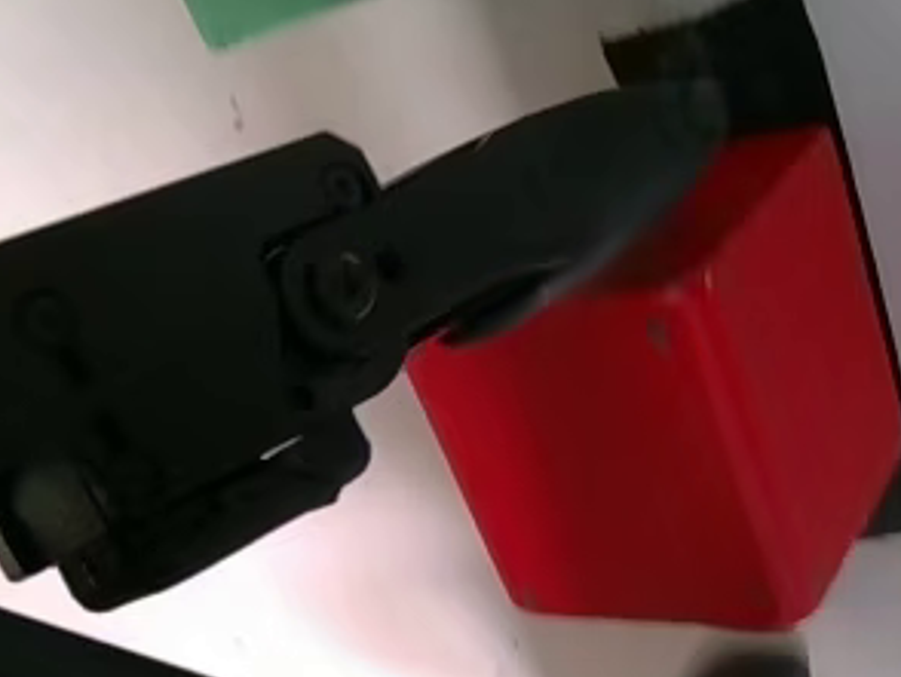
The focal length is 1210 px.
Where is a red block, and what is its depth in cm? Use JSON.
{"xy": [672, 448], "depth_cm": 14.1}
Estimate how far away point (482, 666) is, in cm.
27.6
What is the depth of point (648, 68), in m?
0.168
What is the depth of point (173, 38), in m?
0.212
